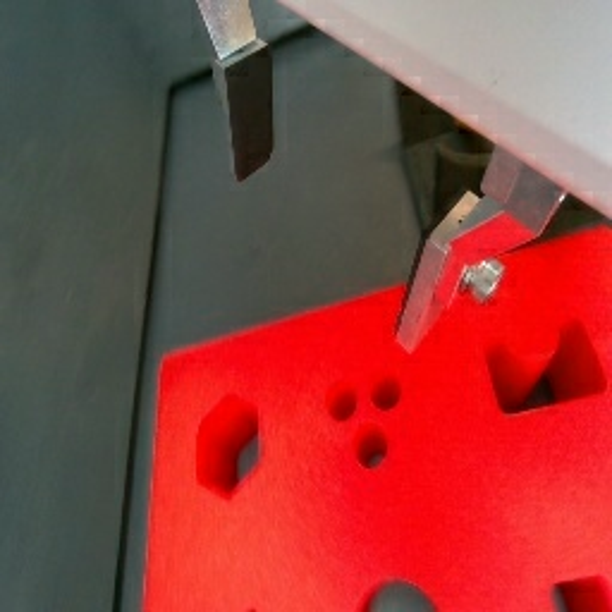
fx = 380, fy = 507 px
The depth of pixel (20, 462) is 208mm.
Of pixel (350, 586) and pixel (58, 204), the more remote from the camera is pixel (58, 204).
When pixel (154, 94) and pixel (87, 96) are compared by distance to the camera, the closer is pixel (87, 96).
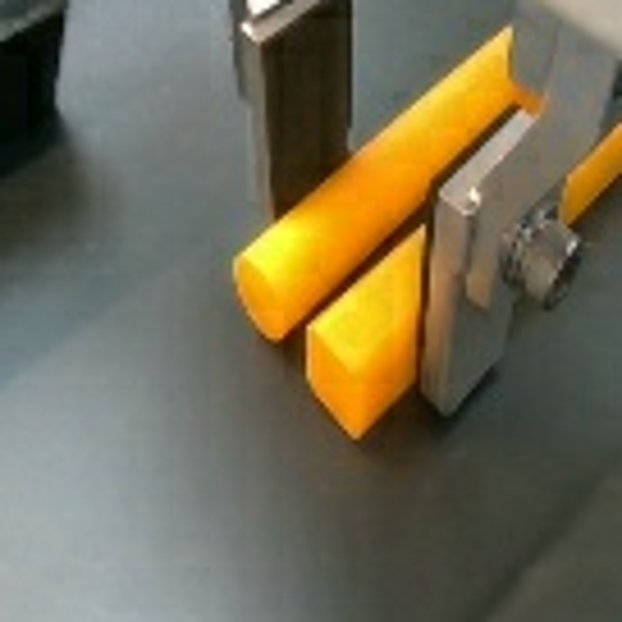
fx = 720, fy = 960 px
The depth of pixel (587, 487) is 131mm.
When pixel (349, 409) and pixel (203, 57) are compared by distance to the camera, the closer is pixel (349, 409).
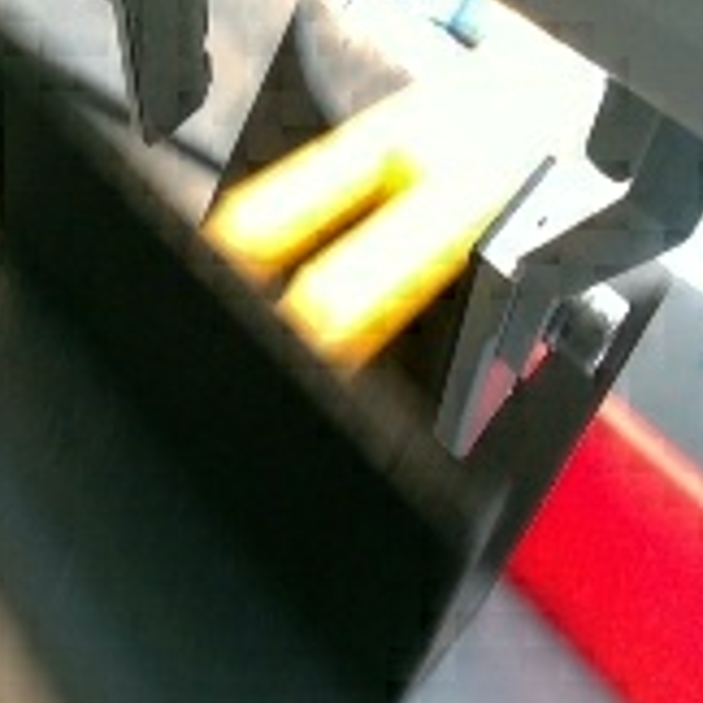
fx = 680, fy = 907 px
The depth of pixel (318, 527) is 102mm.
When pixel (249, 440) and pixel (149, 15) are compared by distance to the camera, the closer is pixel (249, 440).
